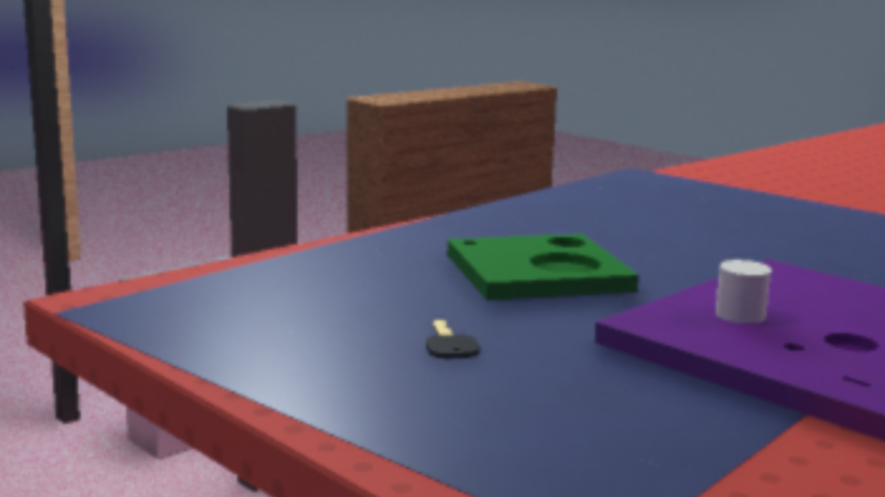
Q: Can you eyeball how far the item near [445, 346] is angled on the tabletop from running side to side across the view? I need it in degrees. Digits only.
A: 78
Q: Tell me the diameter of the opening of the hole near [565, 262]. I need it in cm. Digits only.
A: 4.6
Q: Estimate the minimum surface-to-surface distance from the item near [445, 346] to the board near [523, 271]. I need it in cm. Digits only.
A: 5.2
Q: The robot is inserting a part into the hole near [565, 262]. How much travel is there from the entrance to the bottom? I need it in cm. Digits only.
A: 0.7
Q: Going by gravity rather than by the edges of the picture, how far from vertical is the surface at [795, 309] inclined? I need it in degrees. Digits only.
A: 90
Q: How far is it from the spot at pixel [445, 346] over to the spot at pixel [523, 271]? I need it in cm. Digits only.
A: 12.0
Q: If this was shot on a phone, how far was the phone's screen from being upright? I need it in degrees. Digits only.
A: 16
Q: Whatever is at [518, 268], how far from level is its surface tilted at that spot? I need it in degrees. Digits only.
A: 2
